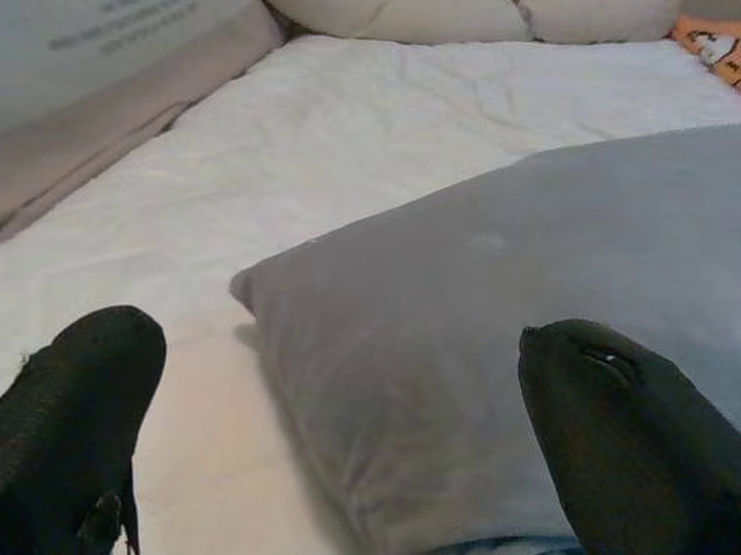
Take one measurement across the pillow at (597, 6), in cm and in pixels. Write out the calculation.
Real size ≈ 26.5 cm
Opposite edges: (519, 9), (679, 3)
Size in pixels = √((679 - 519)² + (9 - 3)²) = 160 px
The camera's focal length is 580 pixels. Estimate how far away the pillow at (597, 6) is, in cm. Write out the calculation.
Depth = focal length · real size / size in pixels = 580 · 26.5 / 160 = 96.1 cm
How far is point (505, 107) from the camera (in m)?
0.75
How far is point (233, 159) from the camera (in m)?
0.62
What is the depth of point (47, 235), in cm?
50.4
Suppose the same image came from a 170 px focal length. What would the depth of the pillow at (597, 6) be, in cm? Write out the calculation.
Depth = focal length · real size / size in pixels = 170 · 26.5 / 160 = 28.2 cm
